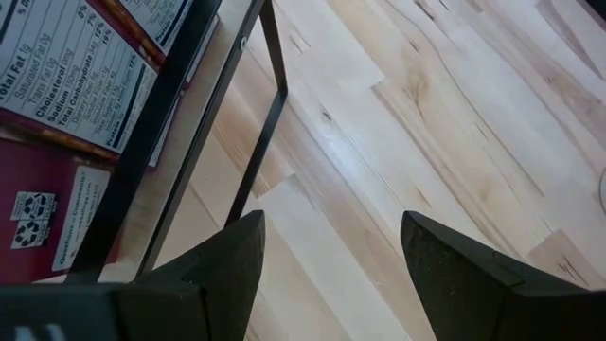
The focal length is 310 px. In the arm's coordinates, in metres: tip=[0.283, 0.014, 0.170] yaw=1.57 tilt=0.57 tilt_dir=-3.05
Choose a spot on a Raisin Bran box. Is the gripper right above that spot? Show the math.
Raisin Bran box: at (53, 185)
Spot straight below the gripper: (329, 231)
Gap right in the picture ≈ -0.093 m
Gap up in the picture ≈ 0.011 m
Picture right, in the arm's axes = (cos(yaw), sin(yaw)) = (cos(1.57), sin(1.57)) = (0.001, 1.000)
Picture up, in the arm's axes = (-sin(yaw), cos(yaw)) = (-1.000, 0.001)
Move = gap right · picture right + gap up · picture up = -0.093 · (0.001, 1.000) + 0.011 · (-1.000, 0.001) = (-0.011, -0.093) m
New position = tip + move = (0.283, 0.014) + (-0.011, -0.093) = (0.272, -0.079) m
Distance to move = √((-0.011)² + (-0.093)²) = 0.094 m
Lined up (within 0.02 m)? 0.094 ≥ 0.02, so no
